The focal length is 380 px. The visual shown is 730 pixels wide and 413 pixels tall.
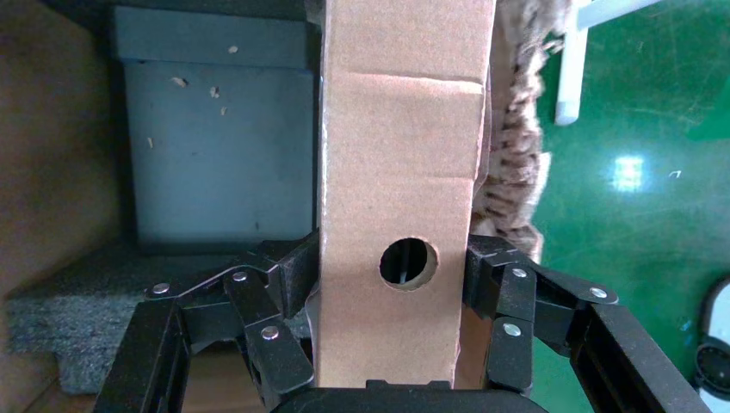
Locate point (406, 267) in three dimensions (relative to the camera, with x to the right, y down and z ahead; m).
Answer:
(0.015, 0.021, 0.139)

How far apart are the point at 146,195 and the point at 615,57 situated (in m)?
1.286

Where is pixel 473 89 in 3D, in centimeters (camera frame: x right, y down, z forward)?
(3.4, -3.9, 12.1)

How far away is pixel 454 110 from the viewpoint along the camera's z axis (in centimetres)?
12.1

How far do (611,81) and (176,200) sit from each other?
49.50 inches

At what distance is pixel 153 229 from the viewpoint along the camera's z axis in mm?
349

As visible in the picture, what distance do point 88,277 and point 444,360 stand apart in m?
0.290

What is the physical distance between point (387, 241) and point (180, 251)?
29.6 cm

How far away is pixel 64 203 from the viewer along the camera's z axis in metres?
0.307

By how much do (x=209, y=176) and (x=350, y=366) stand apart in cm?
27.0

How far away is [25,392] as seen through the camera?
0.266 meters

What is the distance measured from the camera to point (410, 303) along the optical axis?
0.133 m

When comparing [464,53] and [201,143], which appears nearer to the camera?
[464,53]

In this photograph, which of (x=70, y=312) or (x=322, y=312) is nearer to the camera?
(x=322, y=312)

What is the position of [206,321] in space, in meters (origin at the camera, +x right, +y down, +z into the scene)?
(-0.044, 0.030, 0.101)

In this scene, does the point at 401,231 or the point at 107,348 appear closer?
the point at 401,231

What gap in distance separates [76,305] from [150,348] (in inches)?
9.34

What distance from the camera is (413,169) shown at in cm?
12.4

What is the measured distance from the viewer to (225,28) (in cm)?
31.5

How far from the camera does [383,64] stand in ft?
0.381

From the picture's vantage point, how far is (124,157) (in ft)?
1.138

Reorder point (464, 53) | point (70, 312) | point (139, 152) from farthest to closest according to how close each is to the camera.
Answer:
point (139, 152)
point (70, 312)
point (464, 53)

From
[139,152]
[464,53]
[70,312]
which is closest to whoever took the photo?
[464,53]
